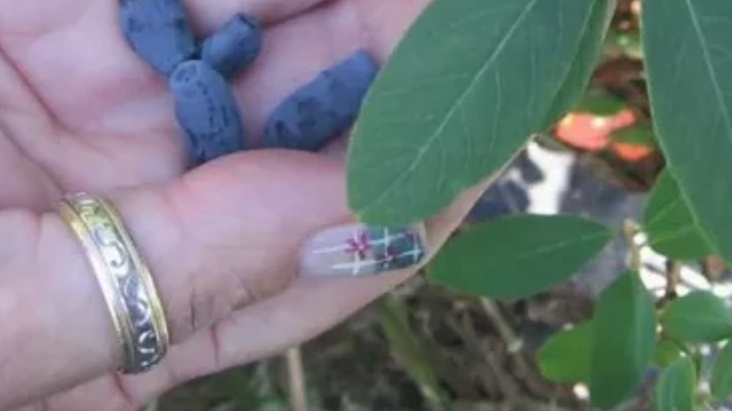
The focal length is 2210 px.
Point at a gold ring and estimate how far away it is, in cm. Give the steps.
Location: (121, 279)
Opposite edges: (85, 195), (155, 363)
Size in the image = sqrt((155 - 85)^2 + (363 - 195)^2) = 182 px
Real size ≈ 2.4 cm
Depth = focal length * real size / size in the image = 2210 * 2.4 / 182 = 29.1 cm
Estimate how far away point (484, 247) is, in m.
0.346
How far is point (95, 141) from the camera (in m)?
0.333
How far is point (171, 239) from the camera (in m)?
0.292
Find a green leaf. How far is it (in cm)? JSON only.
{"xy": [718, 107], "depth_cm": 24.4}
